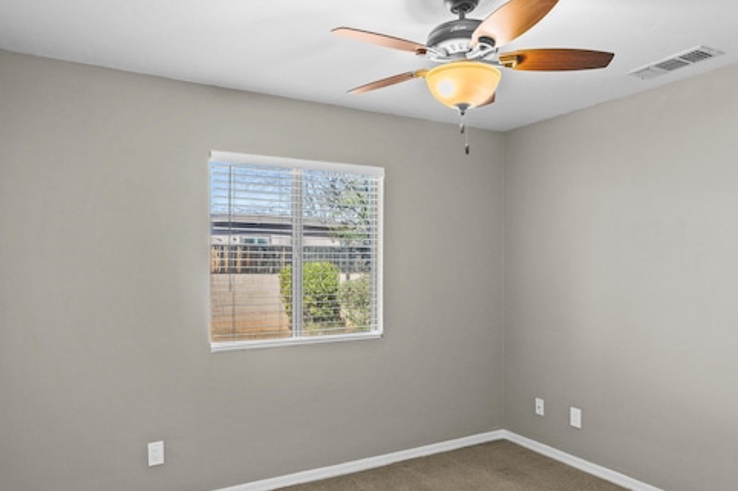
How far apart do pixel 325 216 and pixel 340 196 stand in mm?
176

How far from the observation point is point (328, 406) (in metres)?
3.65

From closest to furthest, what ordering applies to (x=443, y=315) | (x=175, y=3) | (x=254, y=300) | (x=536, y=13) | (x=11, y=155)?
(x=536, y=13)
(x=175, y=3)
(x=11, y=155)
(x=254, y=300)
(x=443, y=315)

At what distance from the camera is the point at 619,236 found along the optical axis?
3.60 metres

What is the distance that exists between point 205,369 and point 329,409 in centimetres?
88

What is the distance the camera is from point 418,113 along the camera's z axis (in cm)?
396

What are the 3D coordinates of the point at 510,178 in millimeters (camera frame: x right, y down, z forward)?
(1101, -519, 4422)

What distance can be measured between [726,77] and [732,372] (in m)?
1.57

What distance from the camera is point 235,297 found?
3411 millimetres

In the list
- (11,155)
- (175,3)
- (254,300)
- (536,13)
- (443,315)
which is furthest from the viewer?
(443,315)

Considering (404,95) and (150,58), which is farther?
(404,95)

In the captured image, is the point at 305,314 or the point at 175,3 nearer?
the point at 175,3

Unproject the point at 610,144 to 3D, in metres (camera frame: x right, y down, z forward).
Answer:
(1.55, -0.65, 3.67)

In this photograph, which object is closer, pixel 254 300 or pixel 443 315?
pixel 254 300

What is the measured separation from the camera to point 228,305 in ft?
11.1

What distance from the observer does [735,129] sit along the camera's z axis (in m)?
3.00

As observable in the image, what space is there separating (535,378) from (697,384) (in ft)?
3.97

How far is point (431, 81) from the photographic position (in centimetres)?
207

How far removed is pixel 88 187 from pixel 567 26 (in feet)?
8.12

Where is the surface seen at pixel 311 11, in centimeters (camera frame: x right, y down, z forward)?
(-24, -97, 239)

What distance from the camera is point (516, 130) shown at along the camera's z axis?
14.4 ft

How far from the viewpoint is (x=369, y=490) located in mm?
3387

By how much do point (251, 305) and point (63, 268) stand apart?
106cm
